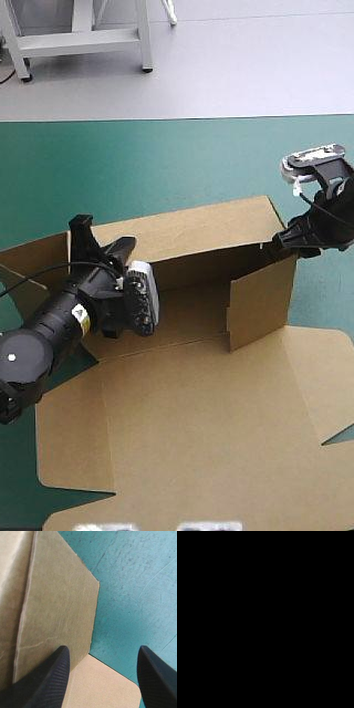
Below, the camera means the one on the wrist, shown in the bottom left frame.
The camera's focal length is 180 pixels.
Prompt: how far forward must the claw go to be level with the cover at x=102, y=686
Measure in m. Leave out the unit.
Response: 0.103

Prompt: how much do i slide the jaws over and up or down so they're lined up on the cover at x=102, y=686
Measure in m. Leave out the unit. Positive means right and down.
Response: 0.002, 0.119

